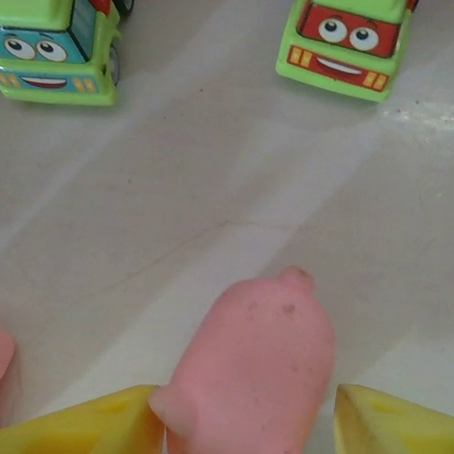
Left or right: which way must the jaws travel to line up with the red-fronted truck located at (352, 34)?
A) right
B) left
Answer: A
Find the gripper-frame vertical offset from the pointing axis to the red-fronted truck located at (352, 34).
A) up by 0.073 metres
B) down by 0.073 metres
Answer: A
